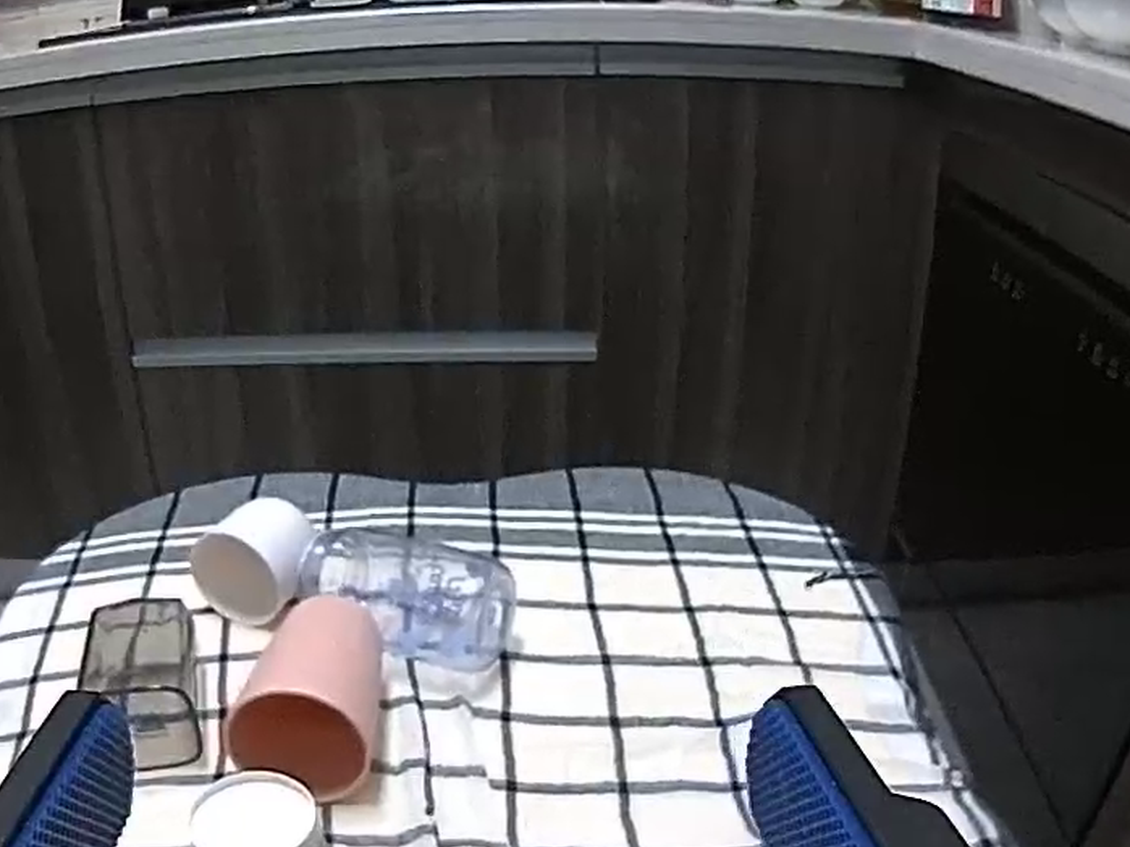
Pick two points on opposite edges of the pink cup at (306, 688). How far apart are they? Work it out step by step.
Actual size ≈ 7.0 cm
Edge pixels: (252, 666), (381, 719)
Size in pixels = √((381 − 252)² + (719 − 666)²) = 139 px
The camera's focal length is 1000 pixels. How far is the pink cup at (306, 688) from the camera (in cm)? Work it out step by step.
Depth = focal length × actual size ÷ size in pixels = 1000 × 7.0 ÷ 139 = 50.4 cm
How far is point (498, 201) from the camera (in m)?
1.133
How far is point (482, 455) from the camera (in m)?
1.283
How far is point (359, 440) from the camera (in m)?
1.290
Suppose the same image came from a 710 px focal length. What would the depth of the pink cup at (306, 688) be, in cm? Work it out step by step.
Depth = focal length × actual size ÷ size in pixels = 710 × 7.0 ÷ 139 = 35.8 cm
